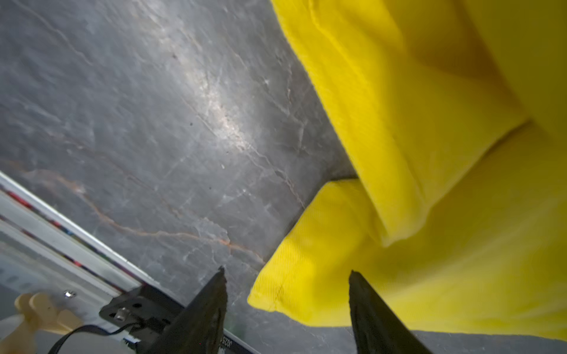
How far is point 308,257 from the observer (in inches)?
5.54

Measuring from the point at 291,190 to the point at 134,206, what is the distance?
0.10 m

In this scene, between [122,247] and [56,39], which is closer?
[56,39]

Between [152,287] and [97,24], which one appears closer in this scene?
[97,24]

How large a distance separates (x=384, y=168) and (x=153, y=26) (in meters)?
0.11

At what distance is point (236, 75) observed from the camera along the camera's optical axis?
0.297 ft

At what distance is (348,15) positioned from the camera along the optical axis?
7.7 cm

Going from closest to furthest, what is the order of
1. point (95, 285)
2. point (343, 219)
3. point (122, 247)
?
1. point (343, 219)
2. point (122, 247)
3. point (95, 285)

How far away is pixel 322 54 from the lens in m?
0.08

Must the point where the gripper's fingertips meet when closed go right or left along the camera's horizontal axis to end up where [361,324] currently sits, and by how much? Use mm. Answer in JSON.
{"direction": "right", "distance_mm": 31}

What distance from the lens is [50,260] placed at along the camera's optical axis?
160 millimetres

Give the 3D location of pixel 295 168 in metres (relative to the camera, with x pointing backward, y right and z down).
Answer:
(-0.114, 0.006, -0.002)

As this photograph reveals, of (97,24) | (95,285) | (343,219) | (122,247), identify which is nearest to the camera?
(97,24)

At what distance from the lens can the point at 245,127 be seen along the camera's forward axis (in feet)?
0.34

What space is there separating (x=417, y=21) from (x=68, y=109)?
0.540 ft

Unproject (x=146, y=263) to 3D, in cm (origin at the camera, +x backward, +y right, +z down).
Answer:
(-15.9, -11.0, 6.8)

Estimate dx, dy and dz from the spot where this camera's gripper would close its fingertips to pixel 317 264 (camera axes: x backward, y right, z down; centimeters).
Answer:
(-4.6, 2.3, 1.0)

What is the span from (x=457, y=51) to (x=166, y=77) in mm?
127

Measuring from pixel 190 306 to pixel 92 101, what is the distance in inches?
4.00

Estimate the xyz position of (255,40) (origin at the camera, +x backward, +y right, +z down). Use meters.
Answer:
(-0.084, -0.012, -0.052)

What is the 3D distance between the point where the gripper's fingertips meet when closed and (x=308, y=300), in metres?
0.07

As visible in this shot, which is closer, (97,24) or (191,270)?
(97,24)

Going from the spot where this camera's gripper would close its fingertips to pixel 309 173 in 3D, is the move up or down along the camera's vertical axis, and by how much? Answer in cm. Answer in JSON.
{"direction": "up", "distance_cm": 5.0}

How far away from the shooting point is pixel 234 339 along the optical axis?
0.736 ft

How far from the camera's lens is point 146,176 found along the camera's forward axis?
118mm

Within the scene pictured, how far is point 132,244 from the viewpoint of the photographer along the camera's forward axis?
0.15 metres

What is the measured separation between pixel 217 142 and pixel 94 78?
6.0 cm
